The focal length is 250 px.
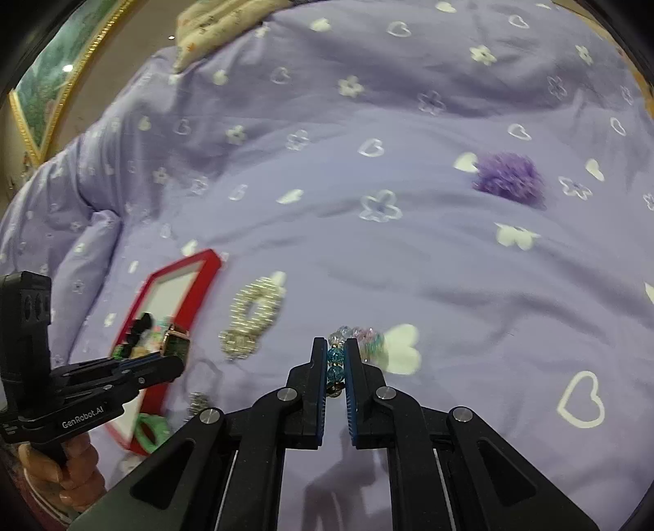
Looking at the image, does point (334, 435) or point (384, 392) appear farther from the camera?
point (334, 435)

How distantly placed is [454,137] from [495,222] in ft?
0.619

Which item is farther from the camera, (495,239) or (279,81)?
(279,81)

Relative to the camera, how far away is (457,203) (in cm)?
21.8

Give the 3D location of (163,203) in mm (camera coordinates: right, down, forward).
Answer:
(-424, -193, 506)

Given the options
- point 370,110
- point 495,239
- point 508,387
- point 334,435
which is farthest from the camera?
point 370,110

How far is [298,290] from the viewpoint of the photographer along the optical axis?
23.6 centimetres

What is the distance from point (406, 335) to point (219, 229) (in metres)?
0.356

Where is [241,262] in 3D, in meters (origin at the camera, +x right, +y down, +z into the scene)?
(-0.116, -0.022, 0.308)

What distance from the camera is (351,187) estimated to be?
0.300m

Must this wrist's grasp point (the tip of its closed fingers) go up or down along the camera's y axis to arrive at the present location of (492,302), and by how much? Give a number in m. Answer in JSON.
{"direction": "up", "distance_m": 0.021}

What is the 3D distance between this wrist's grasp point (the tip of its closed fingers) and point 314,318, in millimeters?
82

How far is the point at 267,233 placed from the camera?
0.317 metres

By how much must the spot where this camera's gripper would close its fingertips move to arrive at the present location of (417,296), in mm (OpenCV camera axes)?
(64, -24, 54)

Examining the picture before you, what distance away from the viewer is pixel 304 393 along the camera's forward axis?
8.0 cm

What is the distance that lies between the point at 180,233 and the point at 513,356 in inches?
22.53

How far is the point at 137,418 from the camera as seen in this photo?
6.49 inches

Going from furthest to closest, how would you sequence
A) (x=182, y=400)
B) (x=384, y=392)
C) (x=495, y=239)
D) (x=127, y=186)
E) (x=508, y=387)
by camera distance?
(x=127, y=186) > (x=182, y=400) > (x=495, y=239) > (x=508, y=387) > (x=384, y=392)

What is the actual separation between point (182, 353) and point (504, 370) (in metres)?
0.235

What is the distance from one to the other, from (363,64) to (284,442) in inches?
19.22

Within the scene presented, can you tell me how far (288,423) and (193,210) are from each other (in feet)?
1.727

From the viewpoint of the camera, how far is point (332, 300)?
8.42 inches

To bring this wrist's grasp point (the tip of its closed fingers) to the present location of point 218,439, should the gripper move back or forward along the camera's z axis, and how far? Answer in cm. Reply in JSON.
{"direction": "back", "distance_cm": 7.5}

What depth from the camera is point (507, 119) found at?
26.4cm

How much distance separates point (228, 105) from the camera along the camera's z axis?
399mm

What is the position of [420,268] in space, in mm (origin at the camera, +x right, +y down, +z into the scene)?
(71, -9, 195)

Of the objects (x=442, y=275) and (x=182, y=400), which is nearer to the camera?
(x=442, y=275)
